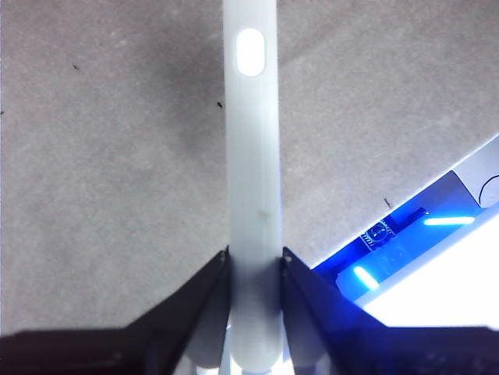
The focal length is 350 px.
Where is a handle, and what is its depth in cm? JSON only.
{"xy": [251, 156], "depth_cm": 11.3}
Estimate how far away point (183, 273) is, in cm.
28.7
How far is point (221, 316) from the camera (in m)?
0.111
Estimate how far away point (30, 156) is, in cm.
29.1
